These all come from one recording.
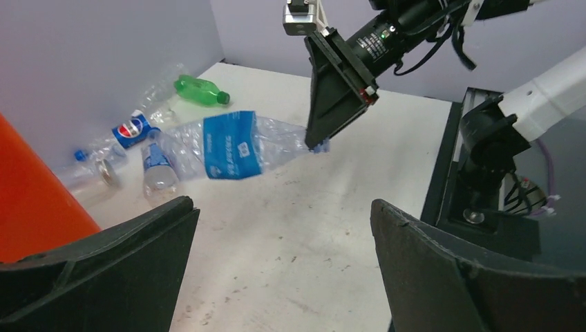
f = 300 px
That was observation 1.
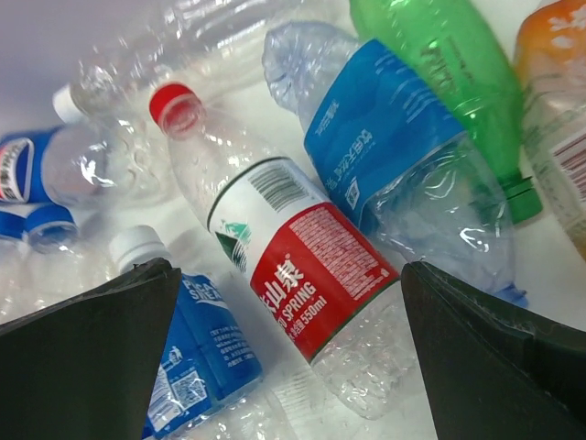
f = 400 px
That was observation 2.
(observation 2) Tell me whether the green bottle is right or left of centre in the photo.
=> right
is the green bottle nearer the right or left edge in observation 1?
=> left
